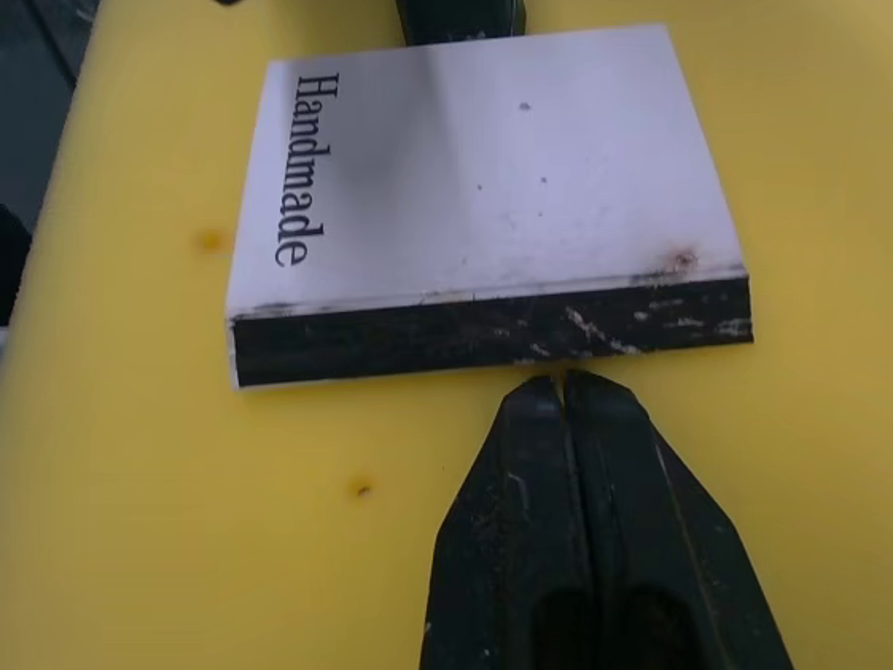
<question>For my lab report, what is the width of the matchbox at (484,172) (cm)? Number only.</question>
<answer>8.4</answer>
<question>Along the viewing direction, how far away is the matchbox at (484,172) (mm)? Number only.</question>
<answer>108</answer>
